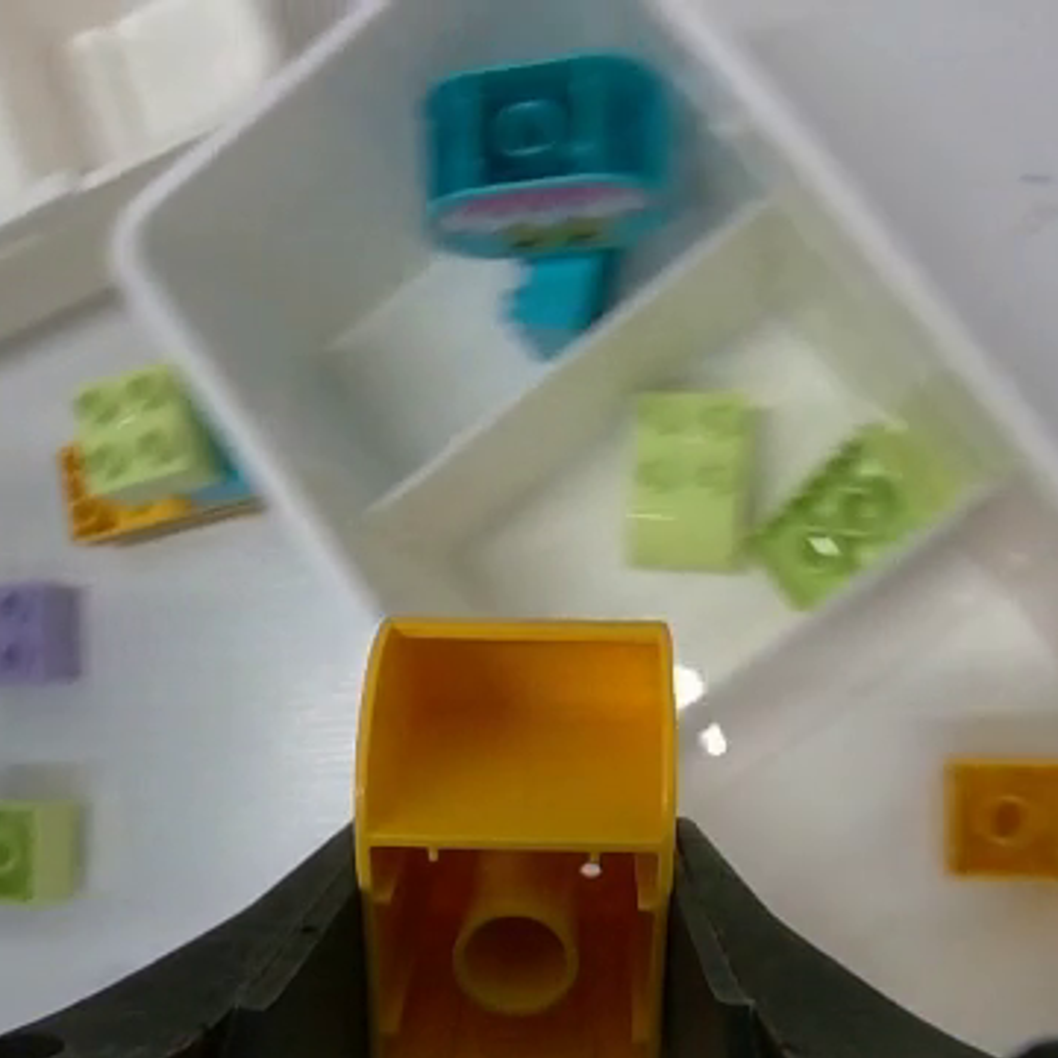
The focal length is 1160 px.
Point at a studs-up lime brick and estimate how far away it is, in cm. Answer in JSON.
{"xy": [692, 492], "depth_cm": 31.8}
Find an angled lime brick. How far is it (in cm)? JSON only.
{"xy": [142, 433], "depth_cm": 31.3}
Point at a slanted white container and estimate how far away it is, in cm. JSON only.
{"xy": [448, 468], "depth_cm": 29.4}
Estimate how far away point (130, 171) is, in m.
0.318
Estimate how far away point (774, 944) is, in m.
0.100
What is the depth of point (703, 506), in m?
0.318
